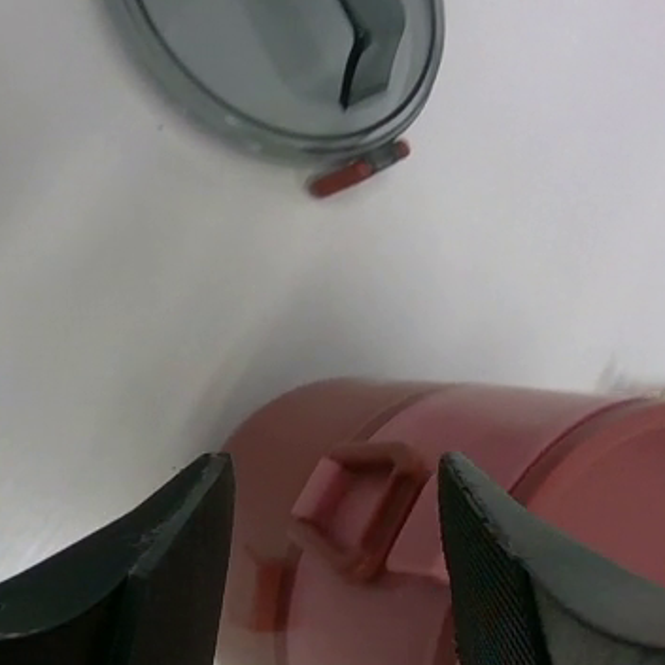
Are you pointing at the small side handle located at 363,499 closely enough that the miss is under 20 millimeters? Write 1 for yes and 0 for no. 0
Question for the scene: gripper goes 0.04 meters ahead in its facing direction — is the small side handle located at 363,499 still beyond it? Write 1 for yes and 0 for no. 0
